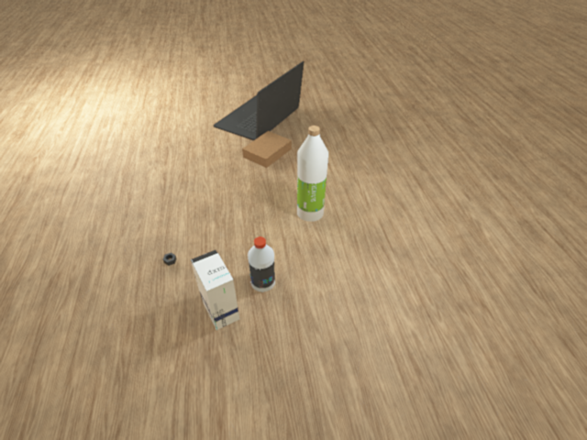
* **the laptop at 269,106 depth from viewpoint:** 1.52 metres.
* **the bottle at 312,176 z distance from camera:** 1.10 metres.
* **further back: the point at 233,295 or the point at 575,148:** The point at 575,148.
* **point-to-point distance the box at 267,148–the bottle at 312,176:** 0.41 metres.
